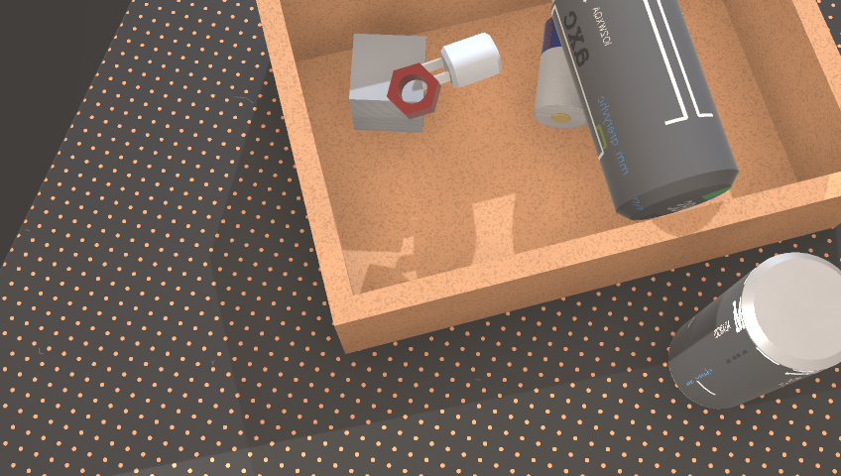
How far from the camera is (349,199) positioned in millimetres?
558

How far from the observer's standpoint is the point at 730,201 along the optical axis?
0.481m

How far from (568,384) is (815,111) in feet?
0.675

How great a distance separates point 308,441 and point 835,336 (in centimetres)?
27.6

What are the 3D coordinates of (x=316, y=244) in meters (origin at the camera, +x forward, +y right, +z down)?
(0.474, -0.053, 0.003)

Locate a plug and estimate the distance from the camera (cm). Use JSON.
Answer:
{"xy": [466, 61], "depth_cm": 51.8}

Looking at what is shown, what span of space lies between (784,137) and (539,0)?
173mm

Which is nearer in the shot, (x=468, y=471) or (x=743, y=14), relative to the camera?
(x=468, y=471)

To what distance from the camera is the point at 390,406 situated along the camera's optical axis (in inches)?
20.62

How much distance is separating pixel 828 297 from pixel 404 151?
26.0cm

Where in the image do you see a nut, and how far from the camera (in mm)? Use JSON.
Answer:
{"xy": [407, 77], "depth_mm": 515}

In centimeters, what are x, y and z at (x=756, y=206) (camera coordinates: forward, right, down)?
(48.0, 17.3, -1.6)

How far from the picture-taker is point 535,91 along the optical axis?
0.580m

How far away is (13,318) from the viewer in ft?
1.767

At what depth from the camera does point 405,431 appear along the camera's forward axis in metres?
0.519

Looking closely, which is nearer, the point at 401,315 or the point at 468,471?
the point at 401,315

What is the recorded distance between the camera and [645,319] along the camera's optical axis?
0.539m

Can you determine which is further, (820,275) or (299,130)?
(299,130)

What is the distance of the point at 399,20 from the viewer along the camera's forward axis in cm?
57.1
